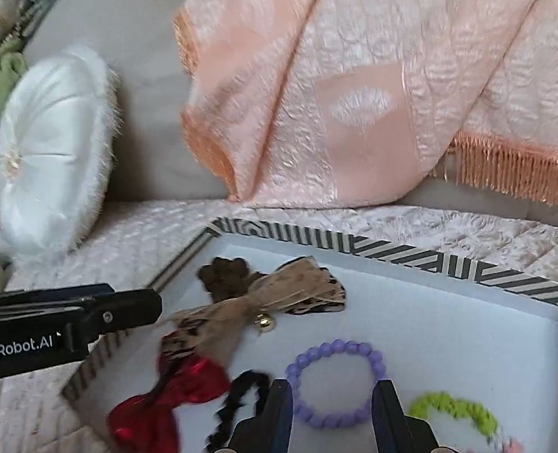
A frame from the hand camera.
[request] Please determine how far apart point (514, 331) and point (62, 282) are. Report lengths in centimetres. Roughly is fine.
[reply] 53 cm.
[request] Compare point (522, 361) with point (149, 64): which one is closer to the camera?
[reply] Point (522, 361).
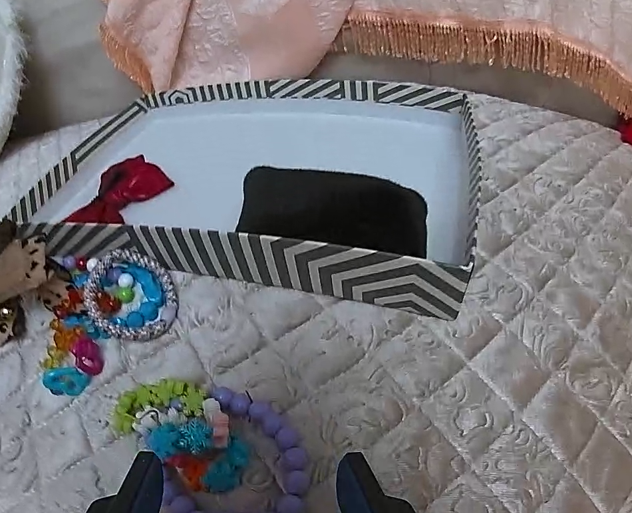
[request] Please determine how far apart point (134, 428) and point (338, 215) are. Report lengths in centimetres. Roughly is fine.
[reply] 14 cm.
[request] Compare point (32, 226) with point (365, 62): which one is closer to the camera?
[reply] Point (32, 226).
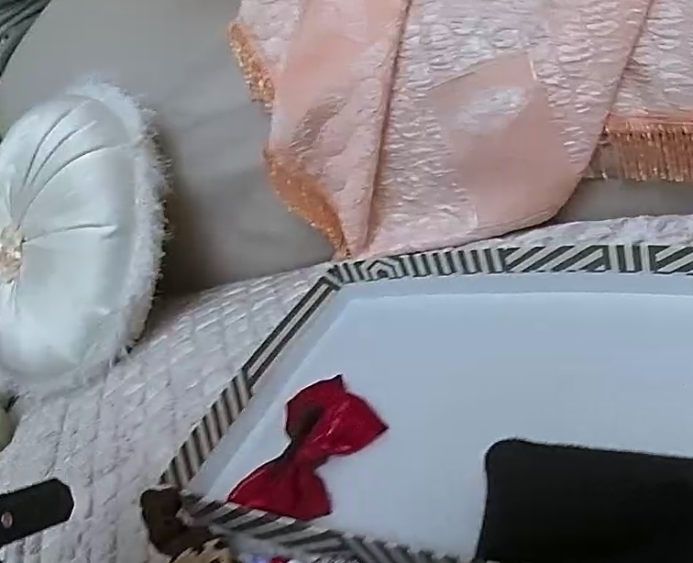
[request] Please determine how far apart point (109, 557) and point (641, 165) are. Report lengths in centimetres. Roughly is fine.
[reply] 49 cm.
[request] Compare point (641, 165) with point (242, 198): which one is closer to the camera?
[reply] Point (641, 165).
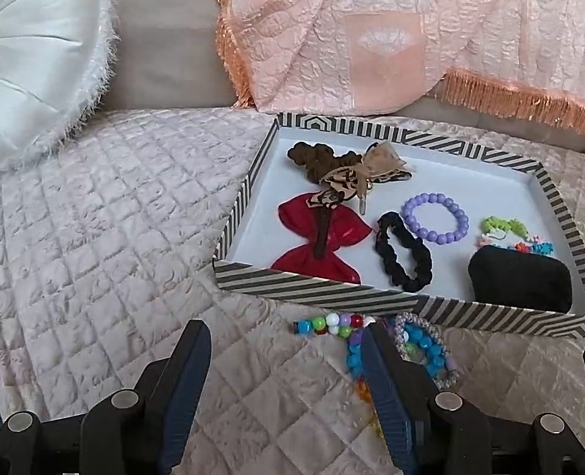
[request] Please determine how far apart point (503, 47) and point (559, 78) are. Report lengths in centimetres. Roughly is fine.
[reply] 11 cm.
[request] Compare point (119, 400) with point (503, 47): which one is closer to the camera?
[reply] Point (119, 400).
